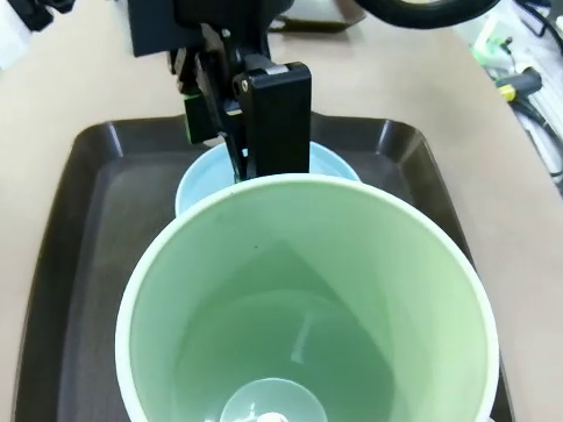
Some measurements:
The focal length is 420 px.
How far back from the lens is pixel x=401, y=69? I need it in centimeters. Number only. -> 45.5
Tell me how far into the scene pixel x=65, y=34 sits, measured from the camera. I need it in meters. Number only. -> 0.464
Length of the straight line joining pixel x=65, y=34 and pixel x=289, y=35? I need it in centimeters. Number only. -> 28.5
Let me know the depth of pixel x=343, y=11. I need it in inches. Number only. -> 20.5
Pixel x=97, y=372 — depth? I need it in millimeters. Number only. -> 224
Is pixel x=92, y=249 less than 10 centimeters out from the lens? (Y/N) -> N.
